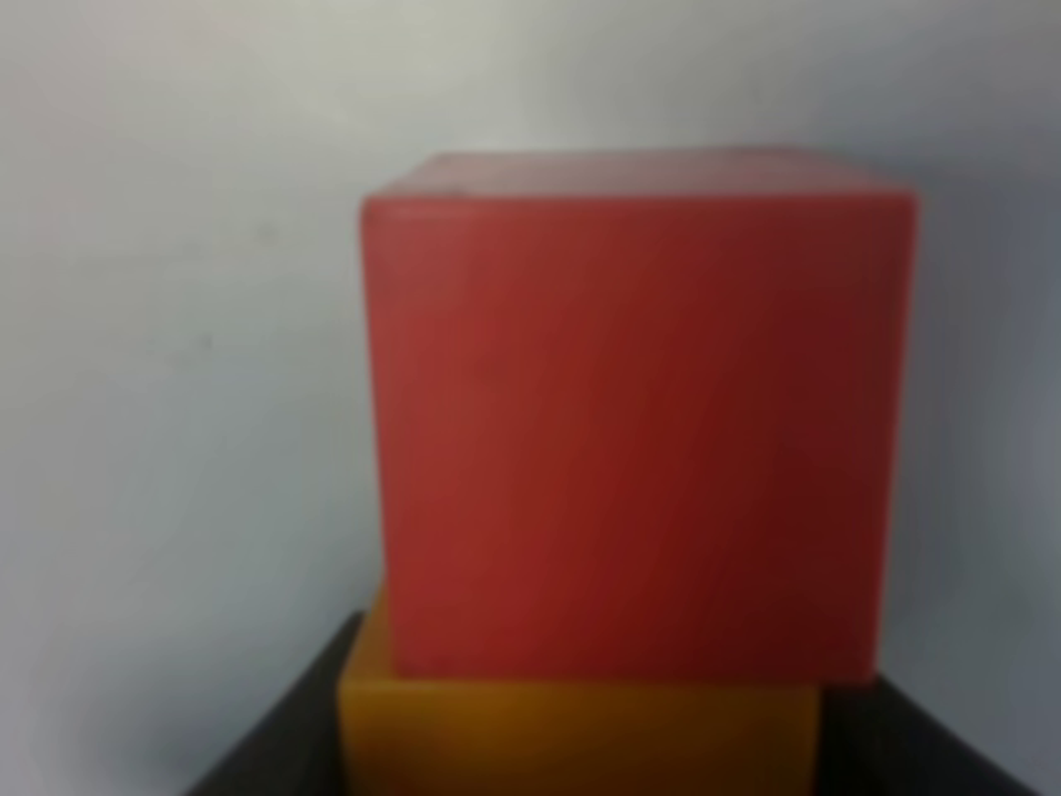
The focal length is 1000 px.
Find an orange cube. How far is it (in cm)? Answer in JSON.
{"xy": [581, 740], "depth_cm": 9.3}
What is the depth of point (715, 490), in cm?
8.2
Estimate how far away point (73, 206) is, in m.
0.113
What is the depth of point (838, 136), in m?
0.111
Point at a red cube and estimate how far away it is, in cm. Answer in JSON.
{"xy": [639, 415], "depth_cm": 8.0}
